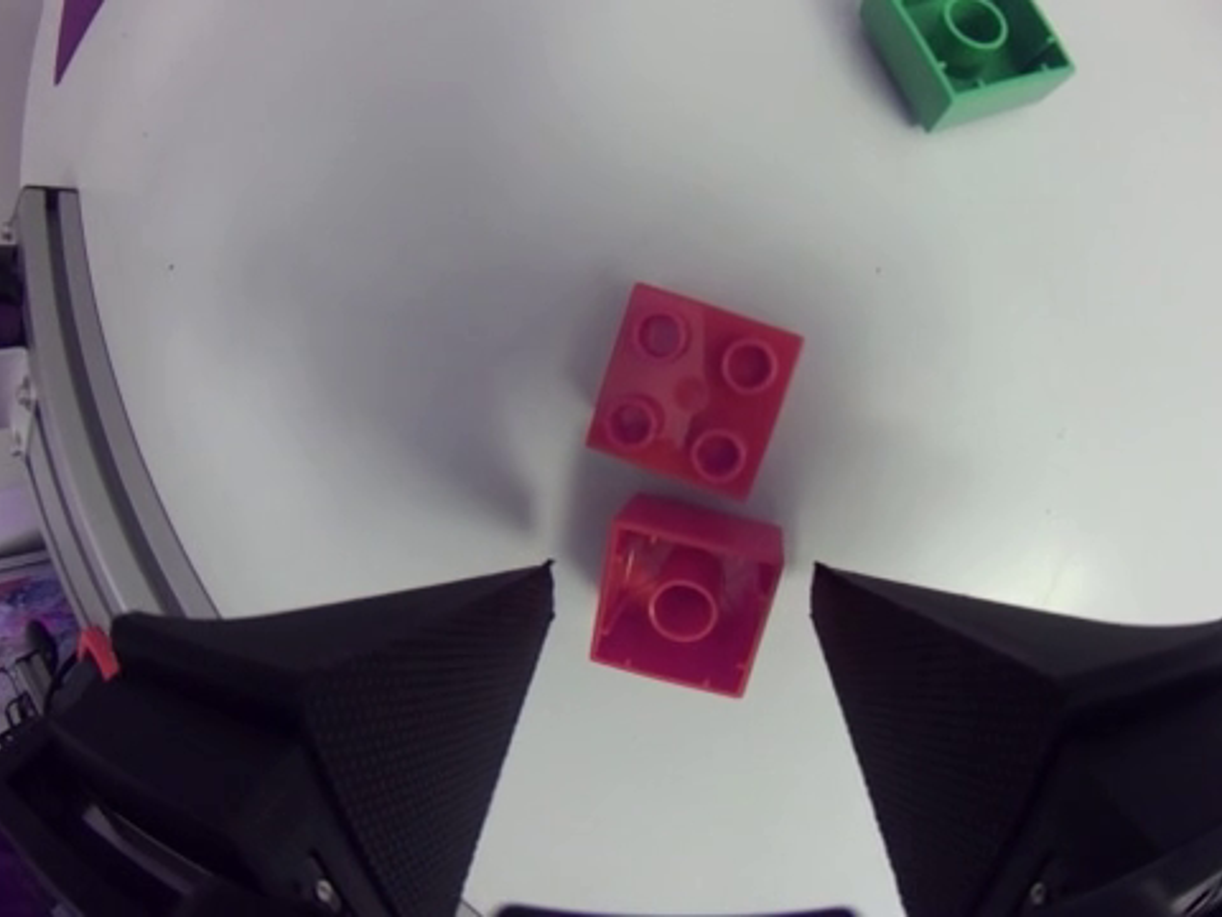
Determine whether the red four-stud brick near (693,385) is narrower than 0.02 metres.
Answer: no
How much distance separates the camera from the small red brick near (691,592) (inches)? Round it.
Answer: 4 inches
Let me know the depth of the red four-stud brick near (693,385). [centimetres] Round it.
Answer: 10 centimetres
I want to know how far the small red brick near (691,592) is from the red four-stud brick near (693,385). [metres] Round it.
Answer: 0.04 metres
